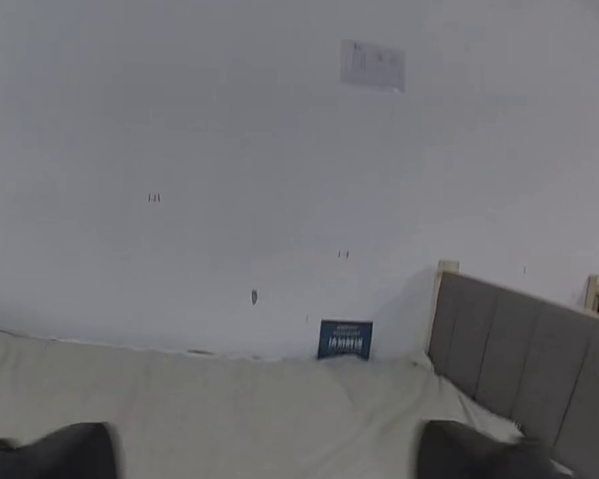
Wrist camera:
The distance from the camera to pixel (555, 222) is 1.33 m.
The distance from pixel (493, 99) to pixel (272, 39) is 0.84 m.
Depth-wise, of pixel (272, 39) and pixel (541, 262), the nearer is pixel (272, 39).
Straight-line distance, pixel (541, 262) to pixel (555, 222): 0.18 m.
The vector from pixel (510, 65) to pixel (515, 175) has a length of 0.45 m.
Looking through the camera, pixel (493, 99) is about 1.26 m away.
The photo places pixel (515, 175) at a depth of 1.29 m.
